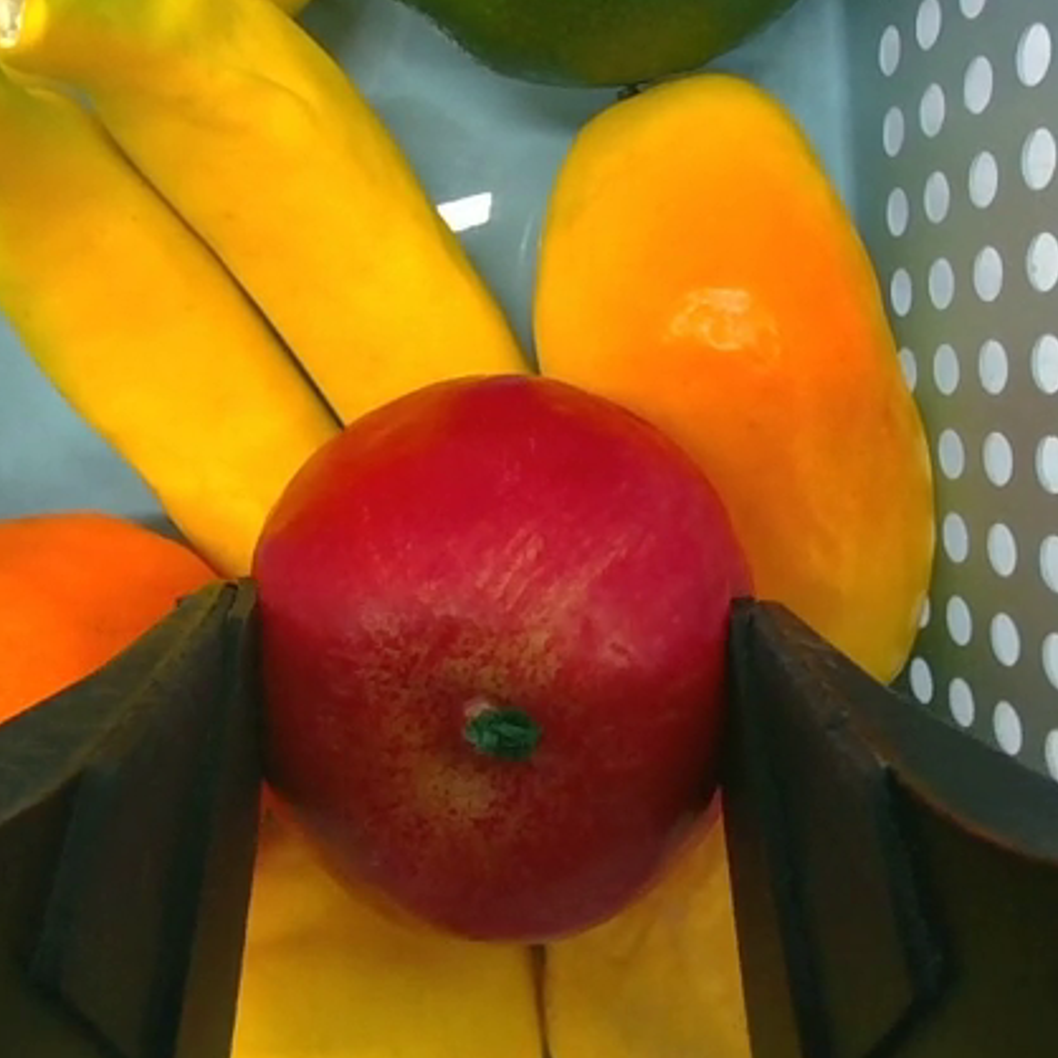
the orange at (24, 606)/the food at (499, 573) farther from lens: the orange
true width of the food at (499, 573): 5.5 cm
